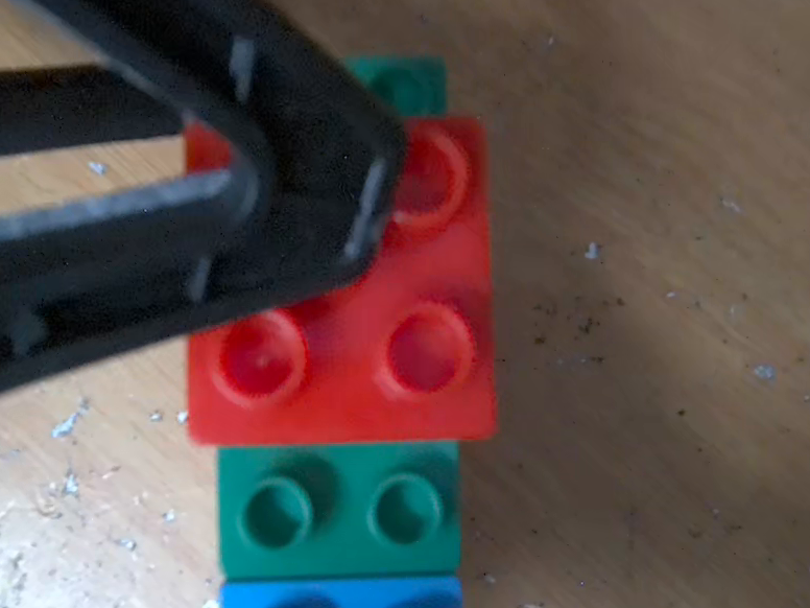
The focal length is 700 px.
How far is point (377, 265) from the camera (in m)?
0.081
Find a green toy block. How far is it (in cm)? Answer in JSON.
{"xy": [336, 511], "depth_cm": 8.7}
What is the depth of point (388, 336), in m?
0.078
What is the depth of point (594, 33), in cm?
16.2
